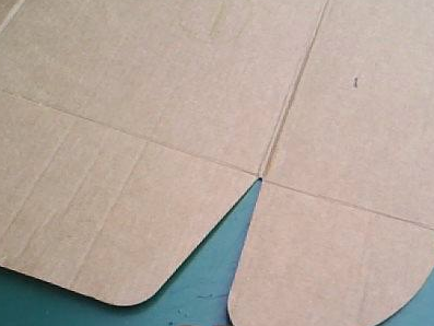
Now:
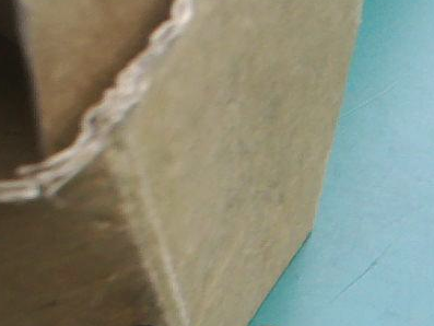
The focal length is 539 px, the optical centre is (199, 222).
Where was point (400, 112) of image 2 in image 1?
out of view
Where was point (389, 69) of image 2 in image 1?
out of view
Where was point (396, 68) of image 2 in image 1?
out of view
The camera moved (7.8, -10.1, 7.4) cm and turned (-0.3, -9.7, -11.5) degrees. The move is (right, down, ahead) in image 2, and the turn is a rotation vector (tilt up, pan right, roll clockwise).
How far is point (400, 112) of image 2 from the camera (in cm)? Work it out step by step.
In image 1: out of view, so can't triangulate
Depth by eye ≈ 30.4 cm
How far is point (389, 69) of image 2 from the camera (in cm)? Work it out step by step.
In image 1: out of view, so can't triangulate
Depth by eye ≈ 32.2 cm
